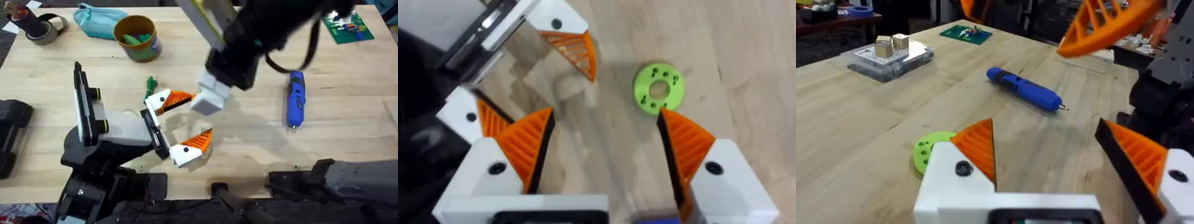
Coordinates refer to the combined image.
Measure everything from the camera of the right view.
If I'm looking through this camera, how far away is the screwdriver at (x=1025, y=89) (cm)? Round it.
about 51 centimeters
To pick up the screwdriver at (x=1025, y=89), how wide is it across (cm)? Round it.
about 4 centimeters
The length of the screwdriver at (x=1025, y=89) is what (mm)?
about 209 millimeters
